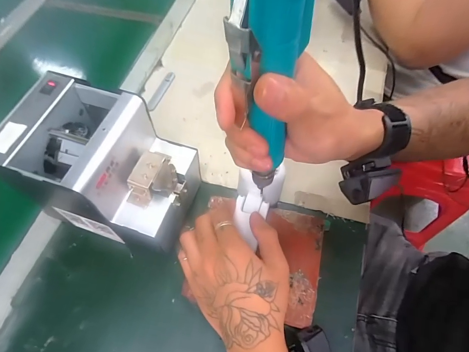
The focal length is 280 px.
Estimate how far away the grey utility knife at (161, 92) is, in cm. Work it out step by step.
Edge pixels: (173, 72), (148, 110)
Real span parallel to the image plane: about 8.0 cm
Span in the image = sqrt((173 - 148)^2 + (110 - 72)^2) = 45 px
Depth = focal length * real span / span in the image = 280 * 8.0 / 45 = 49.8 cm
